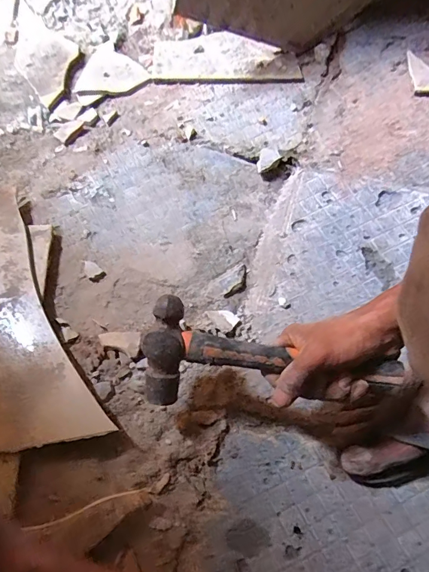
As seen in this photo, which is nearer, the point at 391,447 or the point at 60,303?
the point at 391,447

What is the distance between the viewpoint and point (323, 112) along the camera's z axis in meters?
0.734

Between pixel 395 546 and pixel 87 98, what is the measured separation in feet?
2.599

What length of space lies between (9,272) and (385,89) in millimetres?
671

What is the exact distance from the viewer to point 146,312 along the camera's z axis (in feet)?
1.821

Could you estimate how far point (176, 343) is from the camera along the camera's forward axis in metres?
0.427

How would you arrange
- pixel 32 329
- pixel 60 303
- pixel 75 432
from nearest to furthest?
pixel 75 432
pixel 32 329
pixel 60 303

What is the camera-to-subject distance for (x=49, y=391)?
46.4cm

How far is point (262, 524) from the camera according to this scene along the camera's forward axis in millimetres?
438

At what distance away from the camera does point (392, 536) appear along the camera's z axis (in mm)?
439

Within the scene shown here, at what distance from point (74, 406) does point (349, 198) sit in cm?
49.4

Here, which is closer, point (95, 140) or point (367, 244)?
point (367, 244)

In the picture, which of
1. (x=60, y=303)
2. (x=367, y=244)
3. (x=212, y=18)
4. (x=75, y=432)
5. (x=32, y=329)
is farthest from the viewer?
(x=212, y=18)

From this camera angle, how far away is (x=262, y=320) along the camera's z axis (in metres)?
0.557

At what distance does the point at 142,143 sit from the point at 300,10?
0.342 meters

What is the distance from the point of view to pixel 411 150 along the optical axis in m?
0.697

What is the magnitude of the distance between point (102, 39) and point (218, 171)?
36.7 centimetres

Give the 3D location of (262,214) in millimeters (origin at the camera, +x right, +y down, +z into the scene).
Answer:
(69, -101, 644)

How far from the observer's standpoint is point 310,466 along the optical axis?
1.541ft

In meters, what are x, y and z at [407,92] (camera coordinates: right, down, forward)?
(0.311, -0.307, 0.758)

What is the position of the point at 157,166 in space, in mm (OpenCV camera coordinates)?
(-94, -183, 677)

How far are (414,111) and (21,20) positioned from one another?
0.743m
